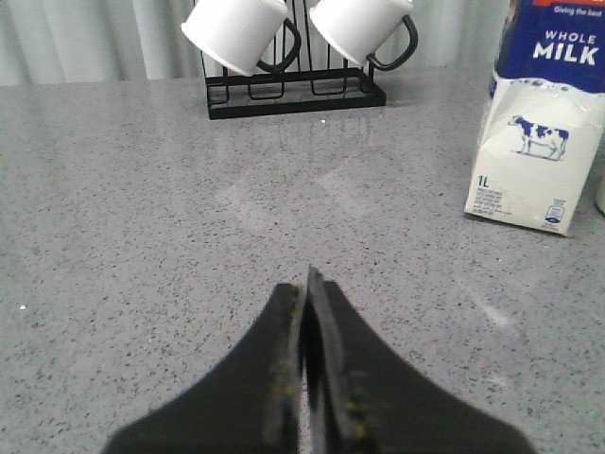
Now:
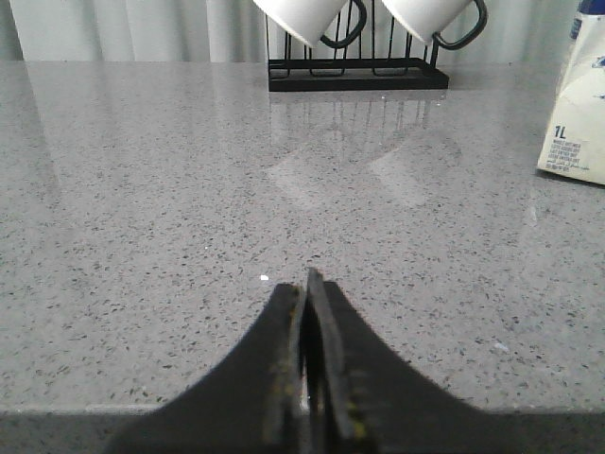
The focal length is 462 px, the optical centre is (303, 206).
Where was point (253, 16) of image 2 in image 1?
hidden
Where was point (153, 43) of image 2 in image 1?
[84, 63]
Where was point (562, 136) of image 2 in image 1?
[485, 185]
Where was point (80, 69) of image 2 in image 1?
[7, 97]
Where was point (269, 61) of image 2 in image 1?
[207, 79]
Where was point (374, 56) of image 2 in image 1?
[313, 68]
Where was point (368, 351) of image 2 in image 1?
on the gripper
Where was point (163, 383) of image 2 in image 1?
out of view
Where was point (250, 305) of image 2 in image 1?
hidden
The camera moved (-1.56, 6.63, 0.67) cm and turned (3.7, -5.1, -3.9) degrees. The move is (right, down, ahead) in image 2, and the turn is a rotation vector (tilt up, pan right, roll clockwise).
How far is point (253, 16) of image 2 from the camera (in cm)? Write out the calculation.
Same point in image 1: hidden, so can't triangulate
Estimated depth ≈ 71.2 cm
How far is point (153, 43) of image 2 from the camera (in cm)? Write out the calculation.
Same point in image 1: (84, 63)
Lens distortion: small
Without the rotation = (84, 63) rotated by (-3.7, 5.1, 3.9) degrees = (144, 87)
Disparity in y = 87 − 43 = 44 px
Pixels from centre = 87 − 206 = -119 px
Depth = (focal length × move down − pixels from centre × move ahead) ÷ disparity = (462 × 6.63 − (-119) × 0.67) ÷ 44 = (3063.06 − (-79.73)) ÷ 44 = 3142.79 ÷ 44 = 71.4 cm
